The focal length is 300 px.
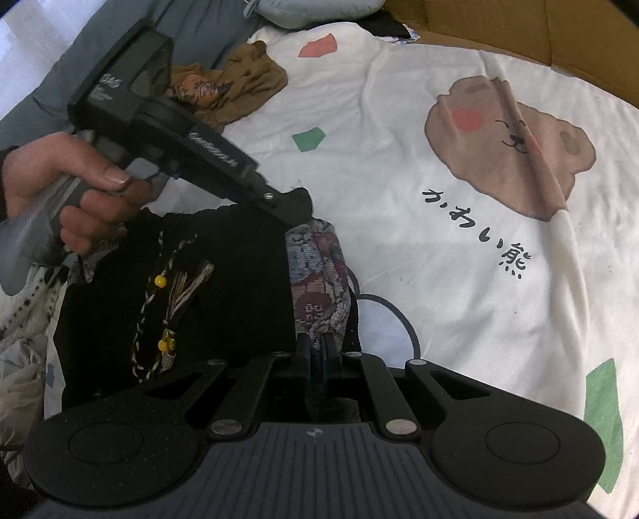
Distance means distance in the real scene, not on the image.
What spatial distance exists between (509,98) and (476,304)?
244 mm

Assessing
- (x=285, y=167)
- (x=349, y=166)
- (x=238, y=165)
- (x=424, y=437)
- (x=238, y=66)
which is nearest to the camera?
(x=424, y=437)

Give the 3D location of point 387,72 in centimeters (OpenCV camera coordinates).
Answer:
(10.2, -28.3, 34.4)

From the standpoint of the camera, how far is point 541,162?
0.172 m

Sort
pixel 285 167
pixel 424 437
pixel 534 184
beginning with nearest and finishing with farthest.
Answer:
pixel 424 437
pixel 534 184
pixel 285 167

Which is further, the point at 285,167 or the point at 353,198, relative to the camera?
the point at 285,167

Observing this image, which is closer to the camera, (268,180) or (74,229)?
(74,229)

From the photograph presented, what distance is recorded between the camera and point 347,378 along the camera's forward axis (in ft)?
0.289

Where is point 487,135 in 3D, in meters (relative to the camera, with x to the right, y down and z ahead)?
(0.164, -0.130, 0.227)

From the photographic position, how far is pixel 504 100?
23.9cm

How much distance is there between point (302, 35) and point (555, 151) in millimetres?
483

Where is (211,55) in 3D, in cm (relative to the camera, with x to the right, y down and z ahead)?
(-23.6, -48.4, 50.2)

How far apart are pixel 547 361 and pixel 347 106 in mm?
350

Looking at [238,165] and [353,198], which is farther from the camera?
[353,198]

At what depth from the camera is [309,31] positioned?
427 mm

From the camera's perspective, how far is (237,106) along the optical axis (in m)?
0.428

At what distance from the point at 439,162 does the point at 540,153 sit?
0.094 metres

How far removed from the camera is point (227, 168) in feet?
0.446

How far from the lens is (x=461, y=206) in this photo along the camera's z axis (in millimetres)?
206

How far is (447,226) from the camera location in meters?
0.202

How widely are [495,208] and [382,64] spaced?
0.317 m

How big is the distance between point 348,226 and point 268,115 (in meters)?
0.277

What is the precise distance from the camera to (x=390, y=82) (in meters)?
0.330
